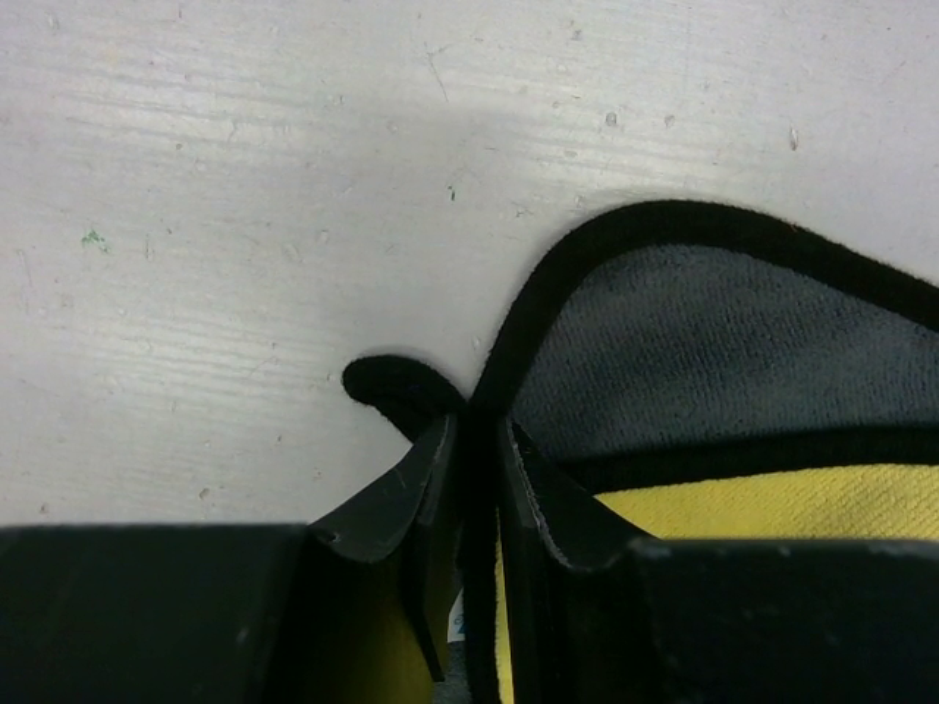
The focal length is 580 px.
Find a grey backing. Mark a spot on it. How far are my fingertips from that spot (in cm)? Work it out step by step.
Where the fingertips would meet: at (475, 430), depth ≈ 14.9 cm
Grey backing: at (682, 345), depth ≈ 14.9 cm
Forward = object depth − fingertip depth = 14.9 − 14.9 = 0.0 cm
Right of the fingertips ≈ 5.3 cm
Down from the fingertips ≈ -2.2 cm
Straight-line distance = √(forward² + right² + down²) = √(0.0² + 5.3² + (-2.2)²) = 5.7 cm
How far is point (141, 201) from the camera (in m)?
0.13
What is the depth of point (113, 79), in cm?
12.7
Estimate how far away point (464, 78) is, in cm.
13.0
